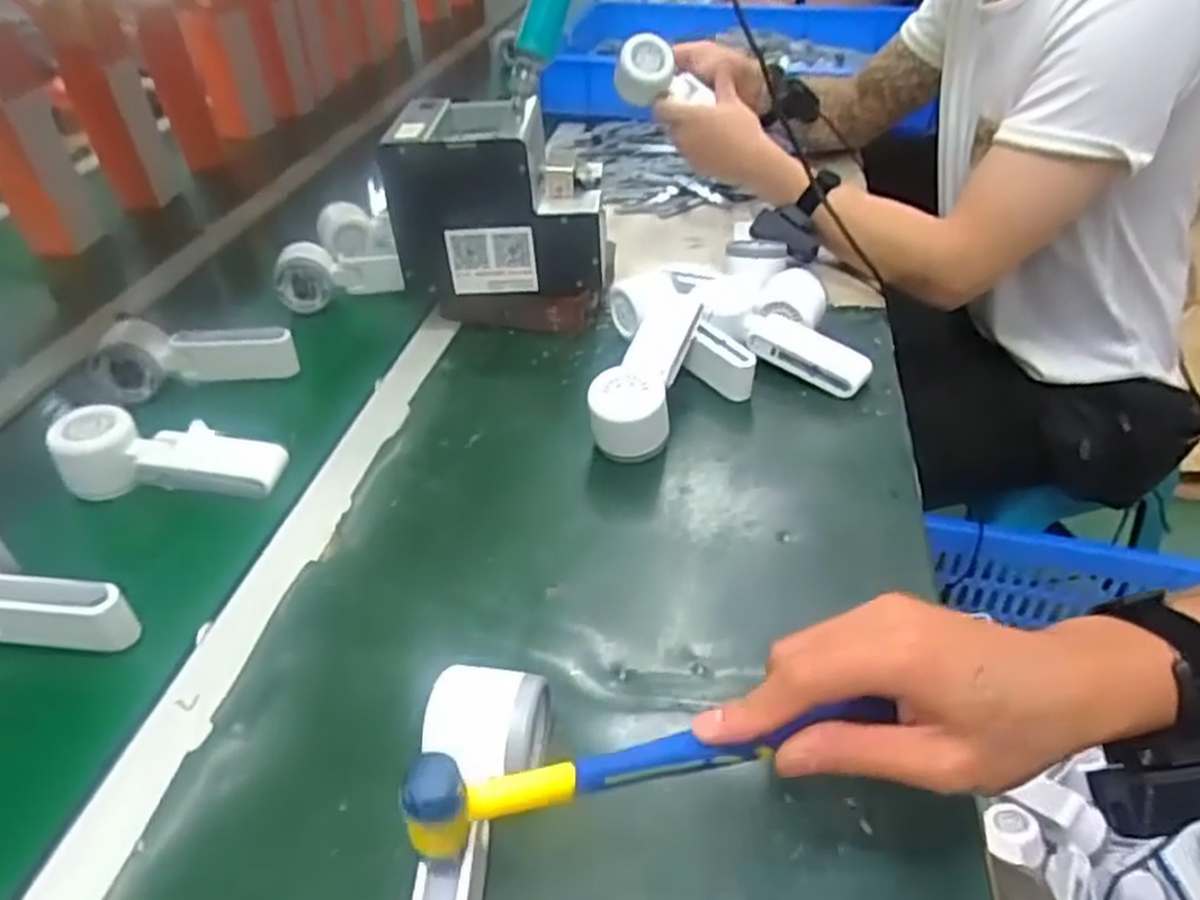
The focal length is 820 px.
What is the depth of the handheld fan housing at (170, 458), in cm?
61.1
